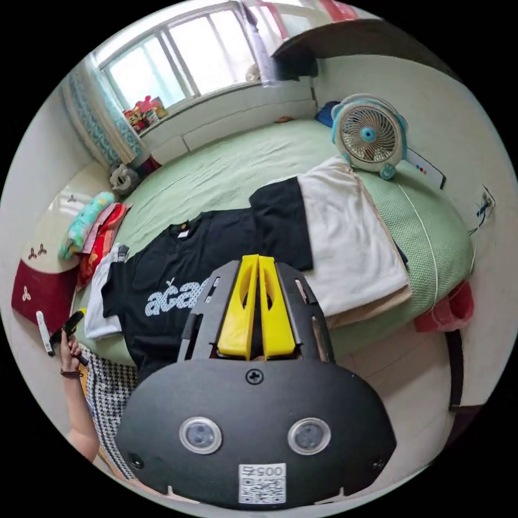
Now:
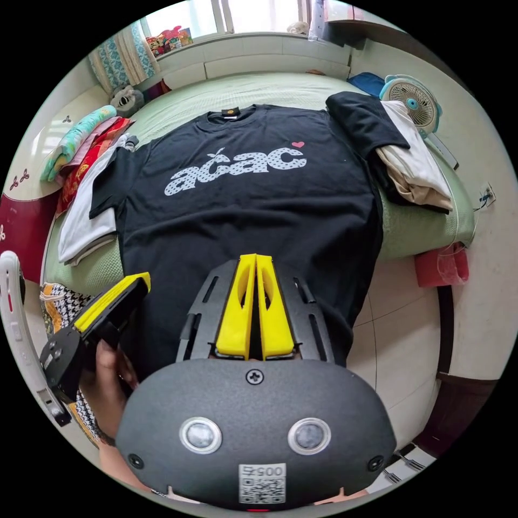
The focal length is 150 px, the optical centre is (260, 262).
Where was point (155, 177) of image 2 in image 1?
[139, 295]
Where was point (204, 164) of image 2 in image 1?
[164, 292]
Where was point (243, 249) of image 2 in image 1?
hidden
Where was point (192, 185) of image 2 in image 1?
[158, 312]
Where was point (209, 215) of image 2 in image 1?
[166, 340]
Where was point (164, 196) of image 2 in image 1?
[145, 315]
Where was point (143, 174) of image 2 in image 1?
[132, 289]
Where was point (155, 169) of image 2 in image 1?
[138, 287]
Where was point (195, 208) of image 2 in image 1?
[160, 331]
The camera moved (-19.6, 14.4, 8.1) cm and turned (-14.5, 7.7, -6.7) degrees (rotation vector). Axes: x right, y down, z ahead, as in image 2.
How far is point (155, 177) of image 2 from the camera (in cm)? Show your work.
Same point in image 1: (139, 295)
Lens distortion: too large to triangulate
Estimated depth ≈ 23.8 cm
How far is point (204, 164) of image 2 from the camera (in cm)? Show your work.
Same point in image 1: (164, 292)
Lens distortion: too large to triangulate
Estimated depth ≈ 23.5 cm
